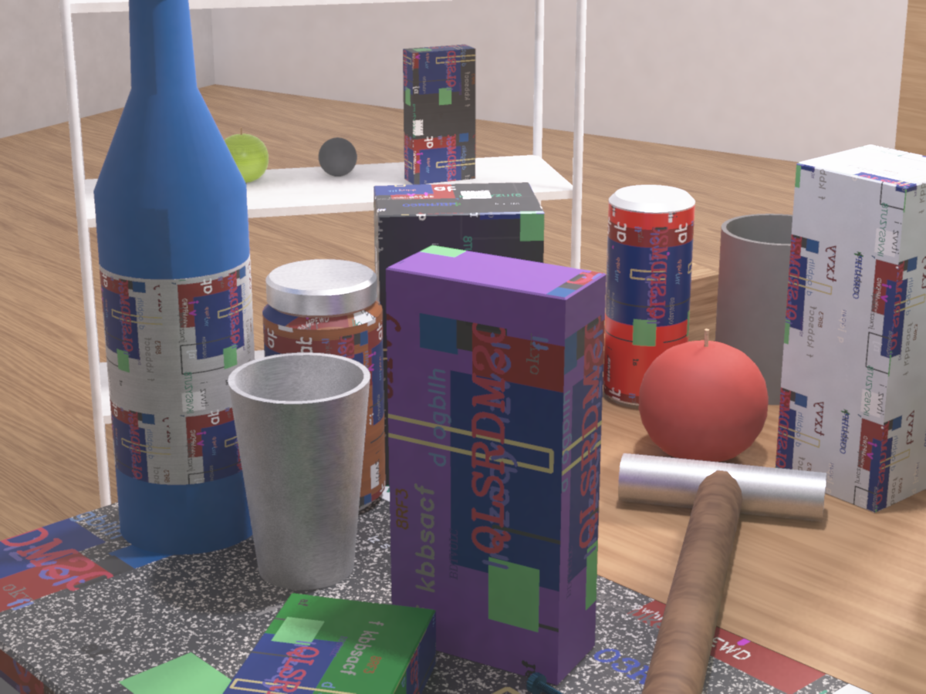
Operator: What's the depth of the hammer at [708, 546] in this frame? Answer in a sentence.
Robot: From the look of it, the hammer at [708, 546] is 81.7 cm from the camera.
Operator: depth from camera for the box at [496, 454]
Answer in a sentence.
Robot: In this image, the depth of the box at [496, 454] is roughly 72.2 cm.
Operator: What's the front-to-back distance from the can at [645, 283] to the spot at pixel [254, 73], relative to the camera? Answer in a sentence.
Robot: Seen from the camera, the spot at pixel [254, 73] lies further off than the can at [645, 283] by about 457.3 cm.
Operator: Depth of the spot at pixel [252, 248] from the viewer? Answer in a sentence.
Robot: From the viewpoint of this photo, the spot at pixel [252, 248] is 385.4 cm away.
Operator: Which is more close to camera, the spot at pixel [458, 424] or the spot at pixel [279, 300]? Answer in a sentence.
Robot: Weighing the spot at pixel [458, 424] against the spot at pixel [279, 300] for camera distance, the nearer is the spot at pixel [458, 424].
Operator: Pick the farther one: the spot at pixel [682, 192] or the spot at pixel [304, 663]. Answer in a sentence.
Robot: For the spot at pixel [682, 192] versus the spot at pixel [304, 663], the deeper object is the spot at pixel [682, 192].
Operator: how far is the box at [496, 454] from the hammer at [708, 546] in real life
Answer in a sentence.
Robot: The segment joining the hammer at [708, 546] and the box at [496, 454] has a length of 15.1 cm.
Operator: Report the depth value at the spot at pixel [457, 508]. Answer in a sentence.
Robot: The distance between the lens and the spot at pixel [457, 508] is 74.2 cm.
